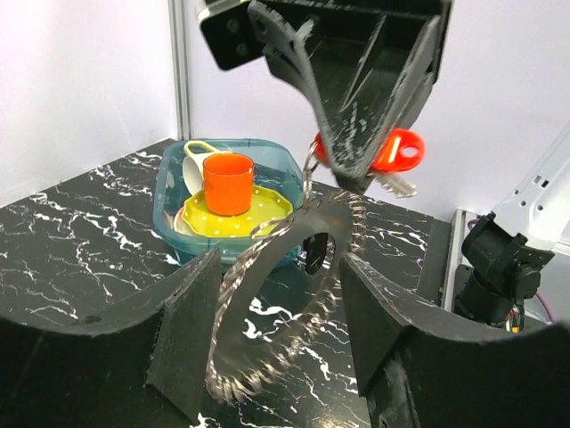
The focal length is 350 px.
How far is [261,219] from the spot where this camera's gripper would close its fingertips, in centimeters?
46.9

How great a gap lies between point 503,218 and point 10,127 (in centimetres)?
77.1

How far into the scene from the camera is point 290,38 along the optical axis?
17.4 cm

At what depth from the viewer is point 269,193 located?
2.205 ft

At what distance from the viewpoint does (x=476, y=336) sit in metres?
0.062

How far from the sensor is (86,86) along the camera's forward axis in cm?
68.4

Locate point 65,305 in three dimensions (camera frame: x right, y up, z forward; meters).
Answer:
(-0.287, -0.114, 0.446)

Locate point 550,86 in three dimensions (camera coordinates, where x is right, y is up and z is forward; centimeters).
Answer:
(44.5, 21.9, 57.7)

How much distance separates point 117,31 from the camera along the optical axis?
703mm

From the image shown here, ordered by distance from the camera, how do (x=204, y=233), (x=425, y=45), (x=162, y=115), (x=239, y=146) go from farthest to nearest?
(x=162, y=115) > (x=239, y=146) > (x=204, y=233) > (x=425, y=45)

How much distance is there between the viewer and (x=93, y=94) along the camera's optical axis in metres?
0.704

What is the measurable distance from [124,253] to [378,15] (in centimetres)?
50.5

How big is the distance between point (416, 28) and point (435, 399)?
154 millimetres

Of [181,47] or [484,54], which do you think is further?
[181,47]

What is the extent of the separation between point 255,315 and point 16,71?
0.559m

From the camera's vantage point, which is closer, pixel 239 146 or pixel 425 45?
pixel 425 45

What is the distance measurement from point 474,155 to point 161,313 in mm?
730

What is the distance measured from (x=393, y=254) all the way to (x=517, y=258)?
0.706ft

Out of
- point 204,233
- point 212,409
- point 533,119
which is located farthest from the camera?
point 533,119

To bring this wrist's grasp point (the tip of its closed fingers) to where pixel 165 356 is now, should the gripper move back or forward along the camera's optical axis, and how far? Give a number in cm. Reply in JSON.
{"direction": "back", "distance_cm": 6.5}

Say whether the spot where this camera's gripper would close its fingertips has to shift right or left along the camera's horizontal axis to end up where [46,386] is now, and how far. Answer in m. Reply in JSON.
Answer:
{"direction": "left", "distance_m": 0.033}

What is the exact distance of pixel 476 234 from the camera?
0.449m

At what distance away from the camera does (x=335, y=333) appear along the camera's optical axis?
0.450 meters

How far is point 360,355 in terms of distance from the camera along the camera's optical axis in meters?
0.106

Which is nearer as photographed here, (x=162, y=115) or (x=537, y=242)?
(x=537, y=242)

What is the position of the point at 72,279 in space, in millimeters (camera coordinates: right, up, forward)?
(-302, -88, 486)

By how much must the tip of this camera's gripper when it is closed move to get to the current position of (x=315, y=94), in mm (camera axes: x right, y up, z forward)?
(16, 76, 13)
